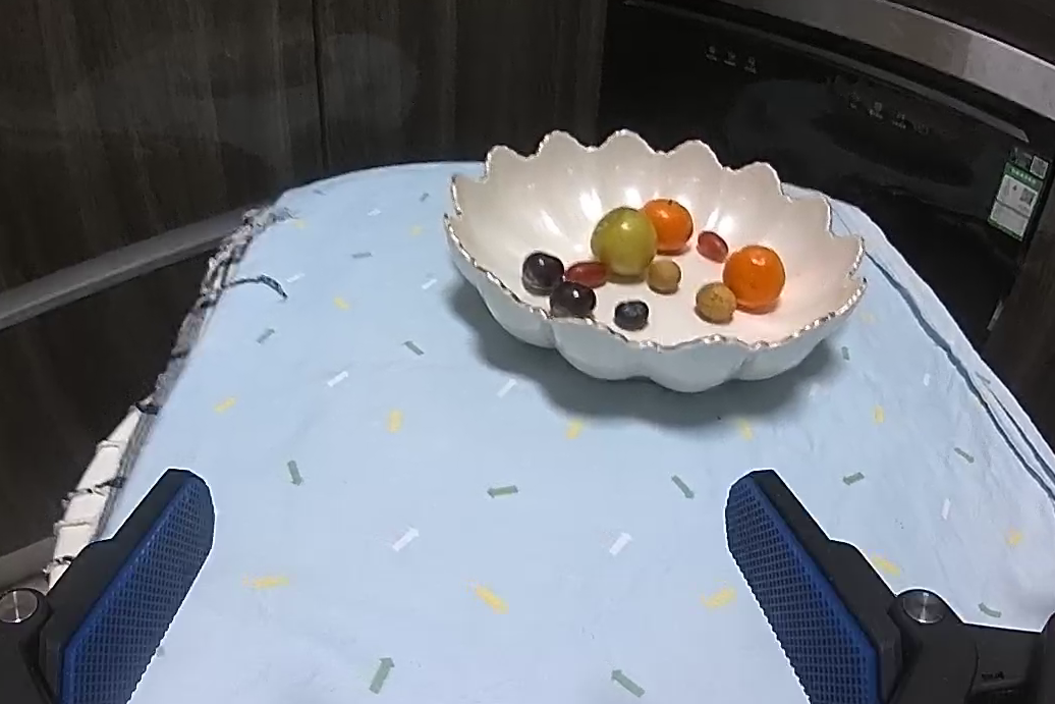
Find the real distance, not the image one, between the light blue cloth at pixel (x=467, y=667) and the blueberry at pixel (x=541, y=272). distance from the light blue cloth at pixel (x=467, y=667) to the blueberry at pixel (x=541, y=272) is roughly 26.2 cm
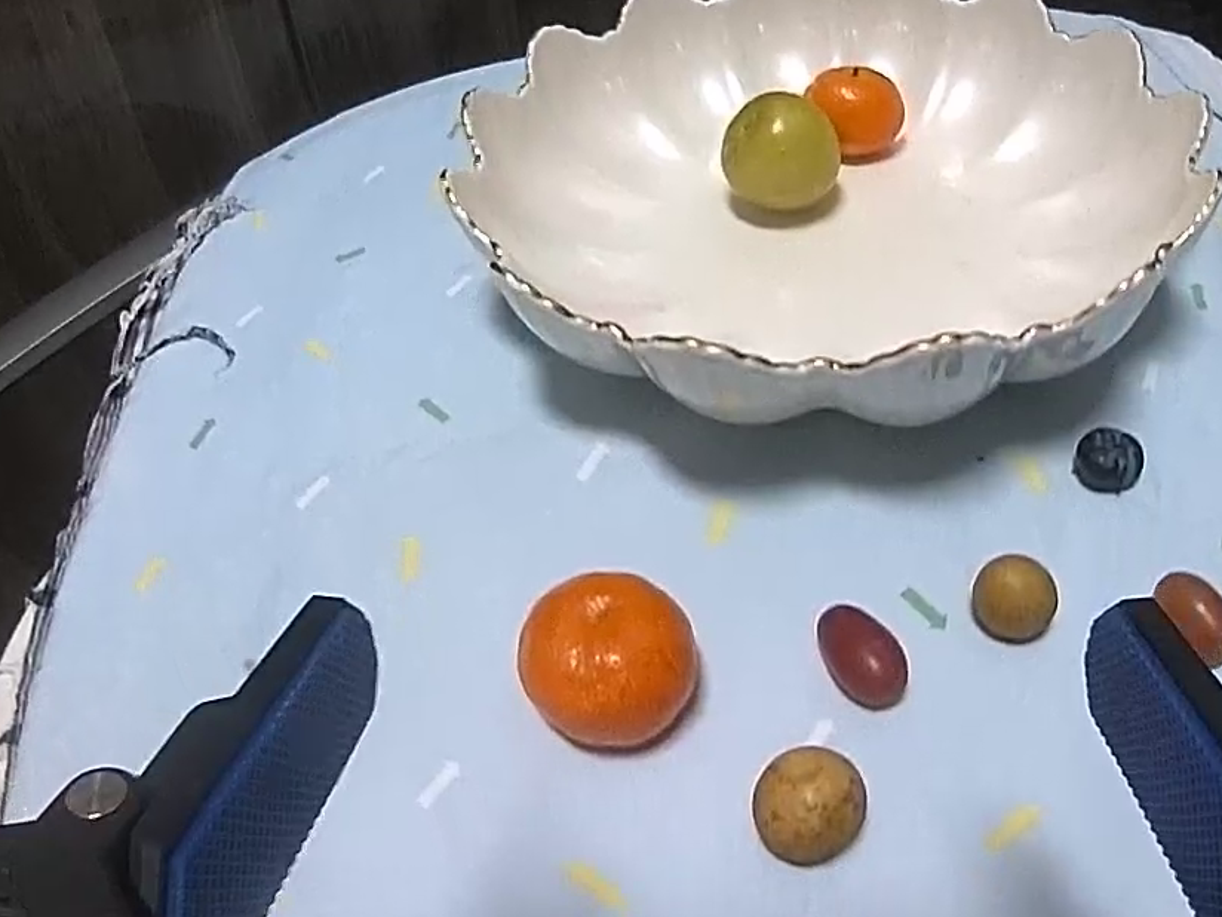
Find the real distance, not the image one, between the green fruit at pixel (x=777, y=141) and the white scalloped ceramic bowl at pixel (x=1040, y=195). distance from the green fruit at pixel (x=777, y=141) to the white scalloped ceramic bowl at pixel (x=1040, y=195) is roughly 11.7 cm
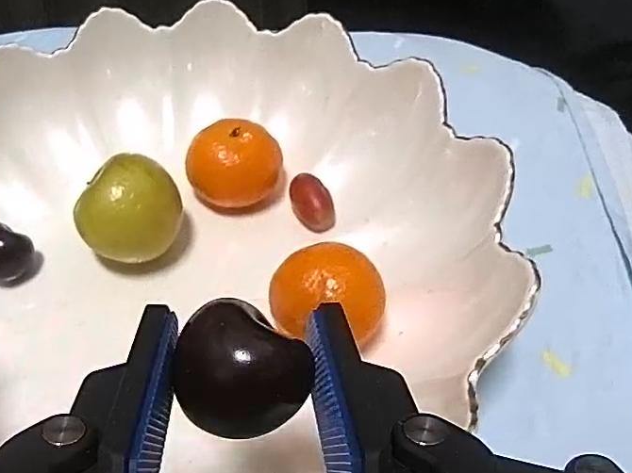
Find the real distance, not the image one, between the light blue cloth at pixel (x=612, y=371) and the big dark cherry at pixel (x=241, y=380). distance from the light blue cloth at pixel (x=612, y=371) to the big dark cherry at pixel (x=241, y=380) is roughly 19.9 cm
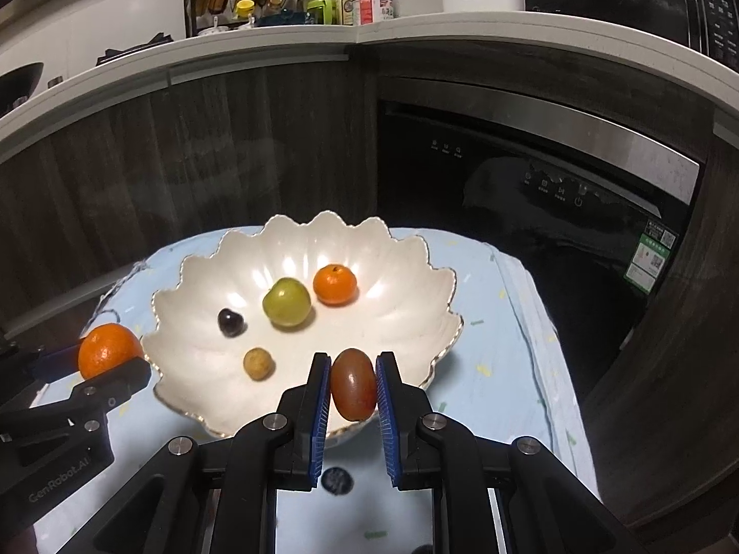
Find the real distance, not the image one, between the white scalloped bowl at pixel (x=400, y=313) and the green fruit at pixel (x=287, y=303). distance from the white scalloped bowl at pixel (x=400, y=313) to the green fruit at pixel (x=287, y=303) is roughly 11.2 cm
